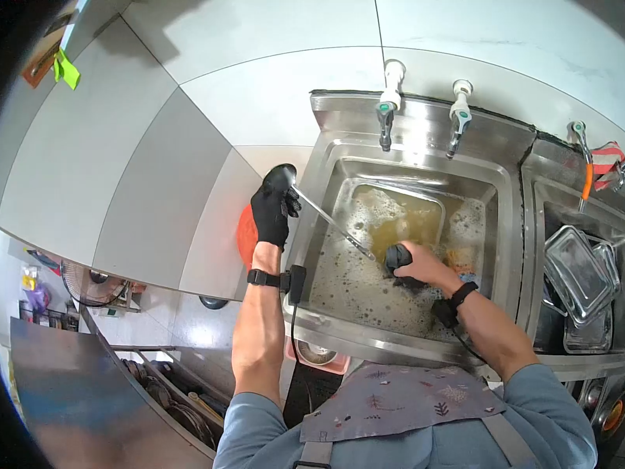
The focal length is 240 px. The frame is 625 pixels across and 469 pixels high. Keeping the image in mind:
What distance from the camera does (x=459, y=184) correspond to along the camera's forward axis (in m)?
0.599

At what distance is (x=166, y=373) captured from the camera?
1.368 meters

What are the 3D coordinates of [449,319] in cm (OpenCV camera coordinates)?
(27.6, 17.6, 41.3)

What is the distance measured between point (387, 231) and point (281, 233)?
0.328 meters

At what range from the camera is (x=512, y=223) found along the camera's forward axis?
16.81 inches

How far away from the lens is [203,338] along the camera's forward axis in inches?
69.63

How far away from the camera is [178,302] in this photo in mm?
1993

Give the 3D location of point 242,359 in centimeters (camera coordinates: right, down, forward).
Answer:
(-11.6, 19.4, 33.1)

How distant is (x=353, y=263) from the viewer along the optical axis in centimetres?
64.7

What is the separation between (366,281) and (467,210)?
357 mm

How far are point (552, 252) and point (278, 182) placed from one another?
2.502 feet

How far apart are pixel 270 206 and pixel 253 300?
0.173 meters

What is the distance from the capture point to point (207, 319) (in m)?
1.861

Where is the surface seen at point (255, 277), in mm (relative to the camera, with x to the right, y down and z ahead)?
(-98, 73, 401)

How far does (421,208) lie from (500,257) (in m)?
0.274

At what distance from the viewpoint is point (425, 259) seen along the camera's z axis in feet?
1.614

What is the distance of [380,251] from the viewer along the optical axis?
0.628m
